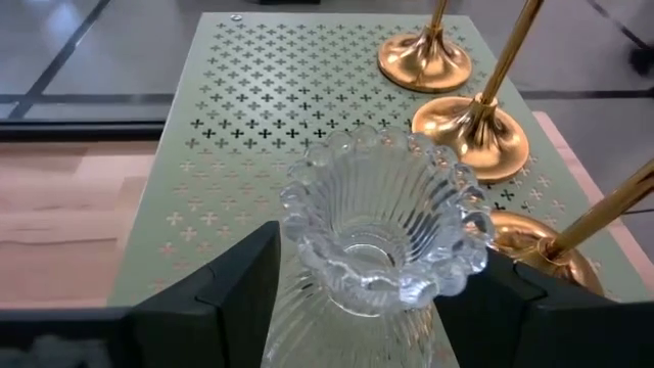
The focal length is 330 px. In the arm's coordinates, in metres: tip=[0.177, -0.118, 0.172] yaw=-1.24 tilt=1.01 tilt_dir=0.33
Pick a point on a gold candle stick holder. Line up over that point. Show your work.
Gold candle stick holder: pixel (529, 241)
Going straight down, the gripper lands at: (349, 284)
Error right in the image ≈ 0.078 m
Error up in the image ≈ 0.014 m
Image right, in the arm's axes = (cos(yaw), sin(yaw)) = (cos(-1.24), sin(-1.24)) = (0.325, -0.946)
Image up, in the arm's axes = (-sin(yaw), cos(yaw)) = (0.946, 0.325)
Move = error right × image right + error up × image up = 0.078 × (0.325, -0.946) + 0.014 × (0.946, 0.325) = (0.039, -0.069) m
Target = tip + move = (0.177, -0.118) + (0.039, -0.069) = (0.216, -0.187) m
Length of the move = √(0.039² + (-0.069)²) = 0.079 m
Lined up before the move (within 0.02 m)? 0.079 ≥ 0.02, so no
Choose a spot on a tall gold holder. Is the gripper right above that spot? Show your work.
Tall gold holder: pixel (425, 62)
Going straight down, the gripper lands at: (349, 284)
Error right in the image ≈ 0.059 m
Error up in the image ≈ 0.153 m
Image right, in the arm's axes = (cos(yaw), sin(yaw)) = (cos(-1.24), sin(-1.24)) = (0.325, -0.946)
Image up, in the arm's axes = (-sin(yaw), cos(yaw)) = (0.946, 0.325)
Move = error right × image right + error up × image up = 0.059 × (0.325, -0.946) + 0.153 × (0.946, 0.325) = (0.164, -0.006) m
Target = tip + move = (0.177, -0.118) + (0.164, -0.006) = (0.341, -0.124) m
Length of the move = √(0.164² + (-0.006)²) = 0.164 m
Lined up (within 0.02 m)? 0.164 ≥ 0.02, so no
